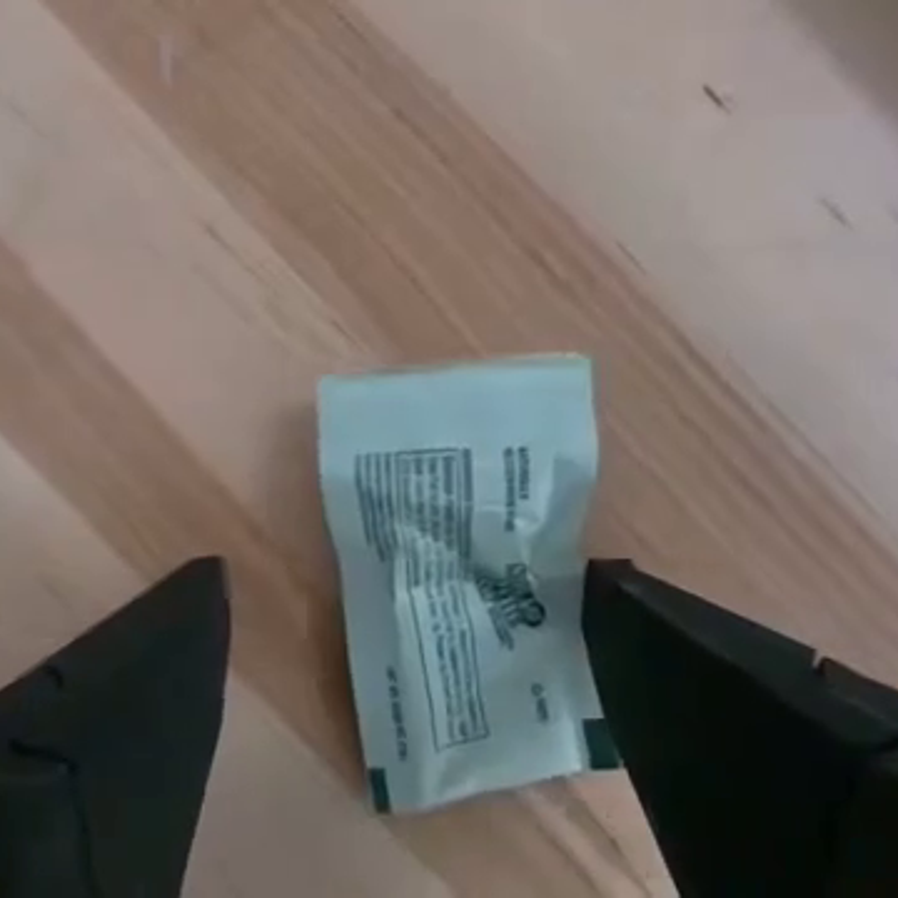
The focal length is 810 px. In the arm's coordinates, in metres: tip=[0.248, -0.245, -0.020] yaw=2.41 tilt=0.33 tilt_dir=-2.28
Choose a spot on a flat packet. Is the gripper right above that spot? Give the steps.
Flat packet: at (465, 579)
Where the gripper would land: (419, 589)
Gap right in the picture ≈ 0.005 m
Gap up in the picture ≈ 0.003 m
Picture right, in the arm's axes = (cos(yaw), sin(yaw)) = (cos(2.41), sin(2.41)) = (-0.744, 0.668)
Picture up, in the arm's axes = (-sin(yaw), cos(yaw)) = (-0.668, -0.744)
Move = gap right · picture right + gap up · picture up = 0.005 · (-0.744, 0.668) + 0.003 · (-0.668, -0.744) = (-0.006, 0.001) m
New position = tip + move = (0.248, -0.245) + (-0.006, 0.001) = (0.242, -0.244) m
Length of the move = √((-0.006)² + 0.001²) = 0.006 m
Lined up (within 0.02 m)? 0.006 < 0.02, so yes
